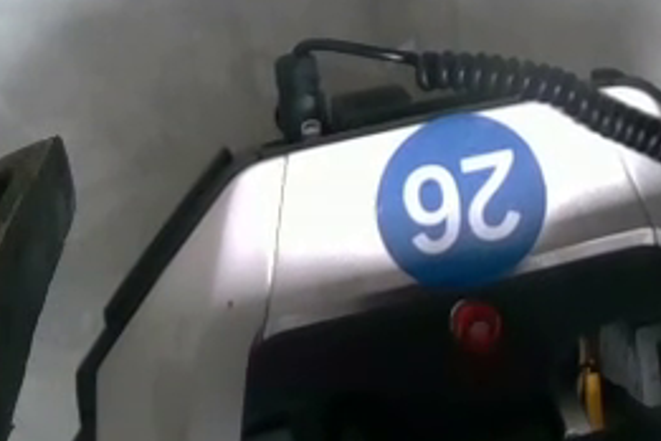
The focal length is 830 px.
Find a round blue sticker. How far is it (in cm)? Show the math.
Position in the image: (464, 183)
Opposite edges: (462, 115), (462, 285)
Size in the image = 285 − 115 = 170 px
Real size ≈ 9.5 cm
Depth = focal length × real size ÷ size in the image = 830 × 9.5 ÷ 170 = 46.4 cm
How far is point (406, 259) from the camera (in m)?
0.456
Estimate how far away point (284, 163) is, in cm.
43.3
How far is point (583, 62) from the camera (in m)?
0.688
